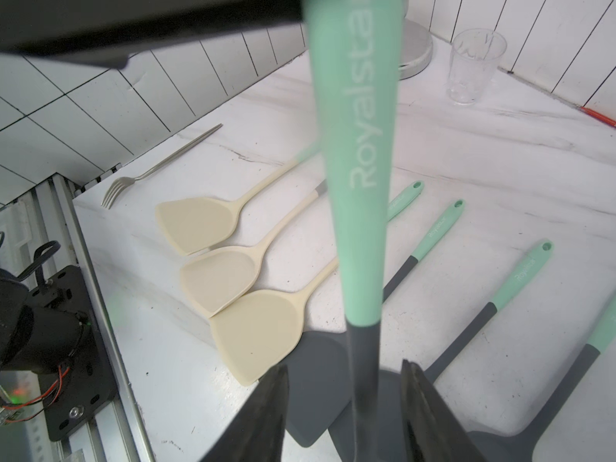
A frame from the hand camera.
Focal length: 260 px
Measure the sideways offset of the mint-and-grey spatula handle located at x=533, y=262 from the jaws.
Right: 22.4 cm
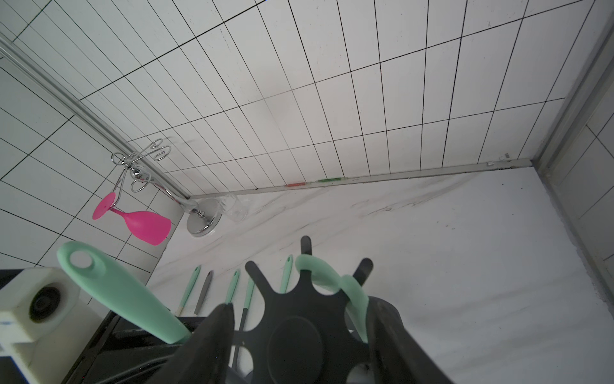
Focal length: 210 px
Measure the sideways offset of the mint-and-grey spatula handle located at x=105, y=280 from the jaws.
Left: 11.9 cm
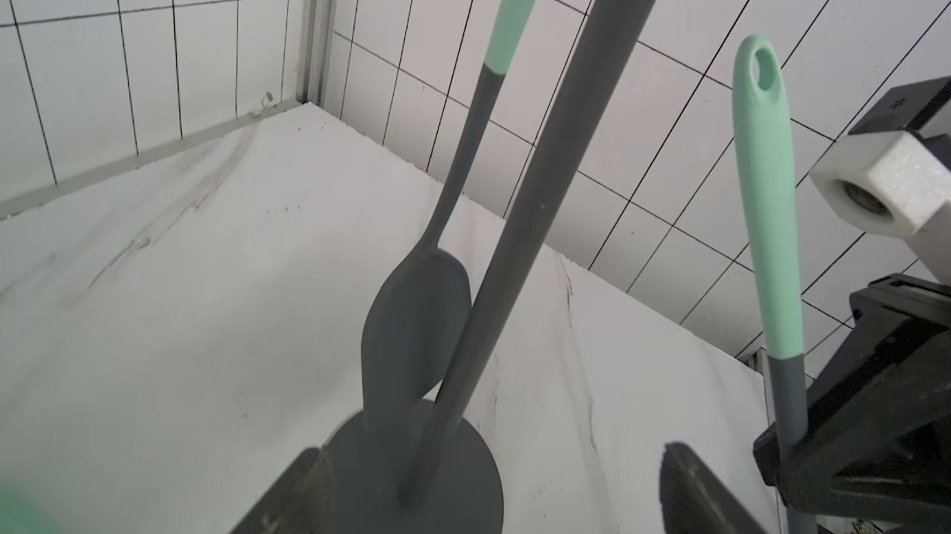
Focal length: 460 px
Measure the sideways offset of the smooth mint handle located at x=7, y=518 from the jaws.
Left: 26.3 cm
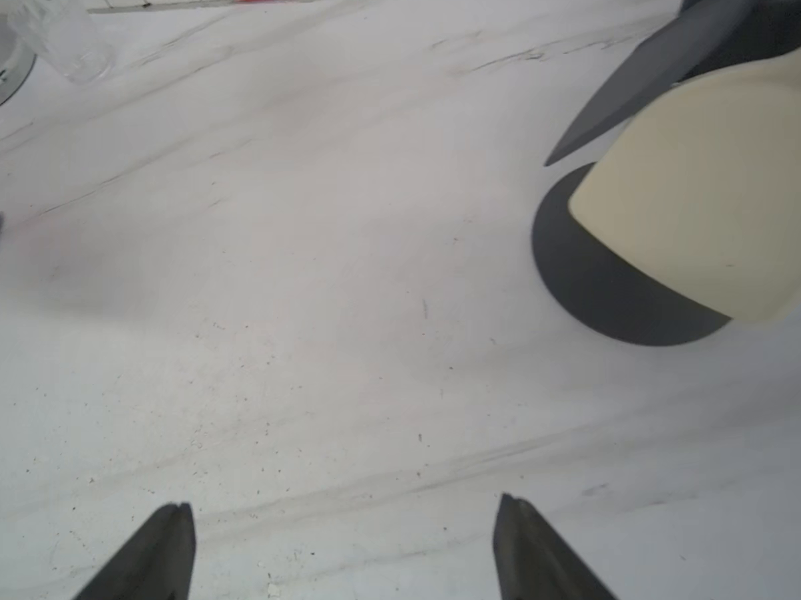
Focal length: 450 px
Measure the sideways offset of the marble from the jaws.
Left: 6.4 cm
